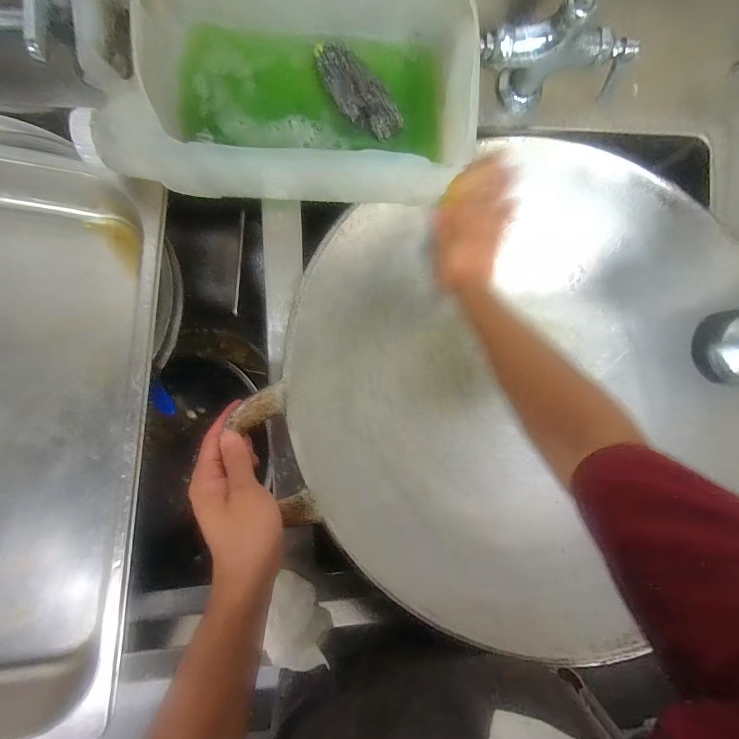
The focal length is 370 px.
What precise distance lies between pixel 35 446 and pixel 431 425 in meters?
0.452

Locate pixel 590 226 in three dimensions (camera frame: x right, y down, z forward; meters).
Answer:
(0.301, -0.194, 0.510)

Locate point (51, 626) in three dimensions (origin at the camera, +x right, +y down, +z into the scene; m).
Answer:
(-0.316, 0.255, 0.372)

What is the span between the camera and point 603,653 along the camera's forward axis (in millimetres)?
345

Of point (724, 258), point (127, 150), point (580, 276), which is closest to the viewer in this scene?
point (127, 150)

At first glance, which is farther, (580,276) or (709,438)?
(580,276)

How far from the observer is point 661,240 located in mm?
481

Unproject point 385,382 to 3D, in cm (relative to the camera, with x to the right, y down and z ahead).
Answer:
(2.2, 1.8, 50.8)

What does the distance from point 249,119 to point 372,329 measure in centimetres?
26.4

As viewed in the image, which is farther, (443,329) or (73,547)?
(443,329)

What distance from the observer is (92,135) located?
307 millimetres

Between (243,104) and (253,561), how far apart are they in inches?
16.93

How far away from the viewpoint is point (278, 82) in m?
0.389

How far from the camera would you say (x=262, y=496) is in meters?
0.290

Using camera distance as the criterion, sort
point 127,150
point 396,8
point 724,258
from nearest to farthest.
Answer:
point 127,150, point 396,8, point 724,258

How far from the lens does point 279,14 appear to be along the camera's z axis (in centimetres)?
39.9

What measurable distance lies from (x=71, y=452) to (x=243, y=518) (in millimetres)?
244

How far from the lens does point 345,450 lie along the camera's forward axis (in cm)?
42.7

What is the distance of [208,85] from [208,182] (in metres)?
0.125

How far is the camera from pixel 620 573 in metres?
0.242

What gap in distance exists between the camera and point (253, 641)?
0.292m

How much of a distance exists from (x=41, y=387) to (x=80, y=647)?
0.871 feet
